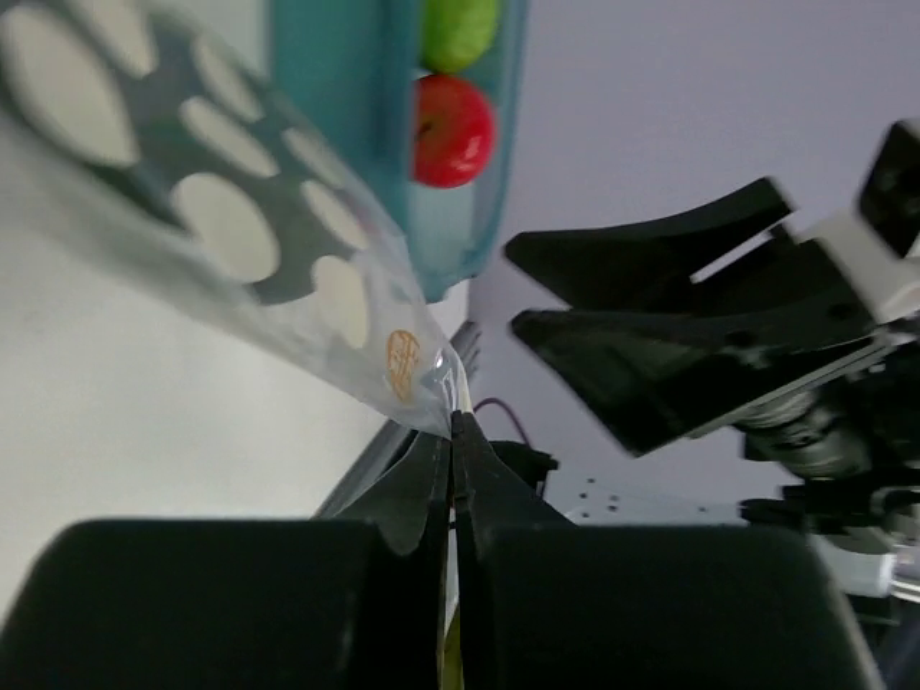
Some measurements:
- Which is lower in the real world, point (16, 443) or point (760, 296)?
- point (16, 443)
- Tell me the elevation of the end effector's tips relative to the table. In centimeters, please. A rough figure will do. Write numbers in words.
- fifteen centimetres
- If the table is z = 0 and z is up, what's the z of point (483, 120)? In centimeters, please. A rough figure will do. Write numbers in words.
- nine centimetres
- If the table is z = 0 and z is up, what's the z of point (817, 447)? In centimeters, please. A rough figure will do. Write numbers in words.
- thirty centimetres
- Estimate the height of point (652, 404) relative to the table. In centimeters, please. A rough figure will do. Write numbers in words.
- twenty-one centimetres
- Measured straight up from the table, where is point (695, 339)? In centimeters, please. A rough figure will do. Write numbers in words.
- twenty-two centimetres
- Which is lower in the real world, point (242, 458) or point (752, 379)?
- point (242, 458)
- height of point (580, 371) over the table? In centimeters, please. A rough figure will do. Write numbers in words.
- eighteen centimetres
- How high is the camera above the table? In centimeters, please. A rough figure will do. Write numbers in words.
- eighteen centimetres
